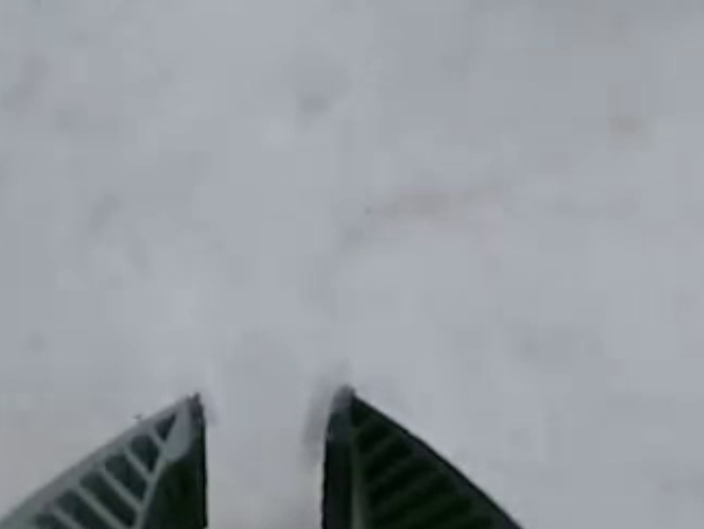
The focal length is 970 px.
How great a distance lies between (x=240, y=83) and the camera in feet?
0.515

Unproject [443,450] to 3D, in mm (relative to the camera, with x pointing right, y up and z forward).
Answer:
(13, -26, 140)

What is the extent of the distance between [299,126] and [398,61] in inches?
0.71

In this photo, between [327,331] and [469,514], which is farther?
[327,331]

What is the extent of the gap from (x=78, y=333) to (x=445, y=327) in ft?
0.200

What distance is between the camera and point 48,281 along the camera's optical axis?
0.161 m

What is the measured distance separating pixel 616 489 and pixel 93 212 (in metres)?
0.091

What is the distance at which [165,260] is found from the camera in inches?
6.14

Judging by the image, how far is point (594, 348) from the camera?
0.136 meters

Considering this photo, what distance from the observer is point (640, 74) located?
0.140 meters

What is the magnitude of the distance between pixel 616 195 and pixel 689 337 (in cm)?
2.1

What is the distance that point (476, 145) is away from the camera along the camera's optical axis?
0.145m

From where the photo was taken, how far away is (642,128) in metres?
0.139

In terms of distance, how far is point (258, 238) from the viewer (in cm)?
15.2

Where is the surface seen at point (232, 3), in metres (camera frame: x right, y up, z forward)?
(-0.020, 0.043, 0.159)

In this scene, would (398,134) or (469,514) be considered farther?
(398,134)

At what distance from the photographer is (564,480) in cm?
13.5

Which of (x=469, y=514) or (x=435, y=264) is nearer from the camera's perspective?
(x=469, y=514)

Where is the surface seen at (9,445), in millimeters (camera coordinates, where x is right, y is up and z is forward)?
(-57, -30, 158)
